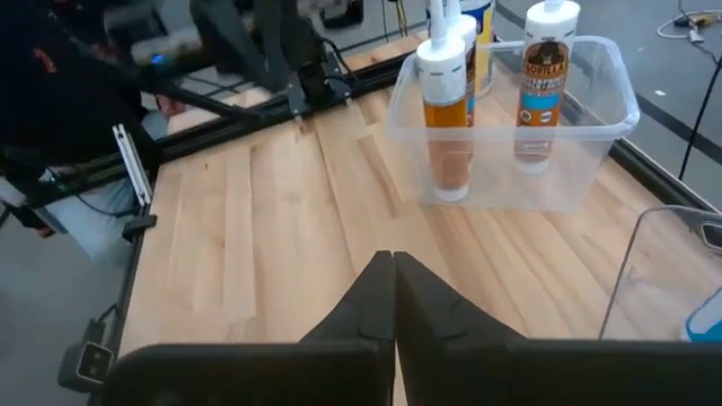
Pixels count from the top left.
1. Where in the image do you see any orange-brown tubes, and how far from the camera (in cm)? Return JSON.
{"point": [443, 107], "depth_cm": 40}
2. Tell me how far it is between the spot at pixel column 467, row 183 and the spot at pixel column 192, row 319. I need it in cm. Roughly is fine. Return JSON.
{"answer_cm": 41}
